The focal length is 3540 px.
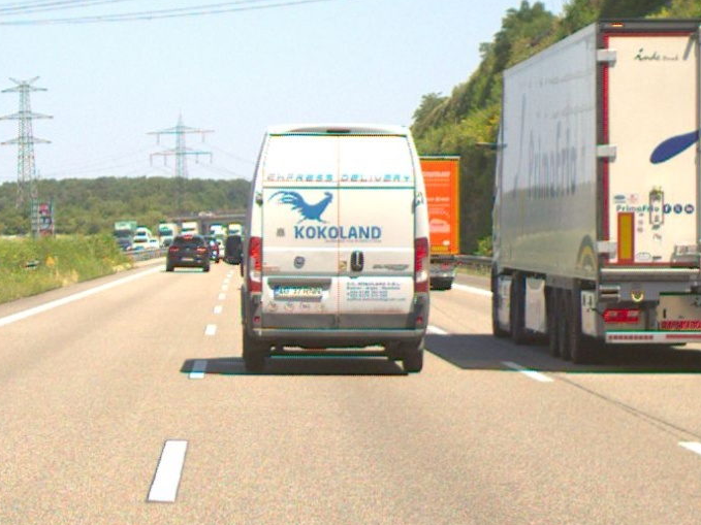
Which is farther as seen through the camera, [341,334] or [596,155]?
[596,155]

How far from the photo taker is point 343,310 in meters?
37.6

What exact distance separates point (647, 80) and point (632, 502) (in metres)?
19.0

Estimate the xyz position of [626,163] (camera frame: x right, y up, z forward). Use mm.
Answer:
(3114, 1109, 40127)

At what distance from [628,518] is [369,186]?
736 inches

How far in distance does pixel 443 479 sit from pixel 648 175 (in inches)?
680

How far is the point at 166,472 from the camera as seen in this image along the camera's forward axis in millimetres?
22320

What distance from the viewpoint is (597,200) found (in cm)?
4356

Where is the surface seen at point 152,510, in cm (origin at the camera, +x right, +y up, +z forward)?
(-108, -134, 1925)

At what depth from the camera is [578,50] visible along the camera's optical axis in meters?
45.7

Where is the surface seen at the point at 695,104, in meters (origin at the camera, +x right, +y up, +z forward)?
(3.79, 1.73, 39.10)

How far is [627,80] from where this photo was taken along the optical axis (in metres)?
39.8

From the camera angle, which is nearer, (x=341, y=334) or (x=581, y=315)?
(x=341, y=334)

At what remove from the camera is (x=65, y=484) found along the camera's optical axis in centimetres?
2114

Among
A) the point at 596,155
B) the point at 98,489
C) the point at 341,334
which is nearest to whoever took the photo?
the point at 98,489

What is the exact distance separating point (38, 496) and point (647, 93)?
1939 centimetres

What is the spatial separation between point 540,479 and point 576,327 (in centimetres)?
2421

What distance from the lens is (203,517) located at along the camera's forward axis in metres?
18.8

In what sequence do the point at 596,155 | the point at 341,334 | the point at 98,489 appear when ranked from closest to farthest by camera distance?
1. the point at 98,489
2. the point at 341,334
3. the point at 596,155

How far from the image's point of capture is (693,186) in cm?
3909

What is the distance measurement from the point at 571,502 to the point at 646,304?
1994 cm

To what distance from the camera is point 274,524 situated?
729 inches
